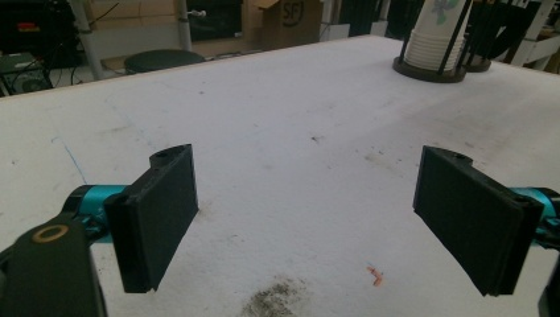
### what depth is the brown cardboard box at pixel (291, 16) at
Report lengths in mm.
2426 mm

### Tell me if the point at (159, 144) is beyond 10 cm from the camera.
yep

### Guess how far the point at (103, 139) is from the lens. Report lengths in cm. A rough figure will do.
24 cm

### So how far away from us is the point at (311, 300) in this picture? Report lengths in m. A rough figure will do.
0.13 m

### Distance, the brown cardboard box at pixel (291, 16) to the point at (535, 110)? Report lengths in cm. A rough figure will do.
238 cm

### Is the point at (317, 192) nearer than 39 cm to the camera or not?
yep

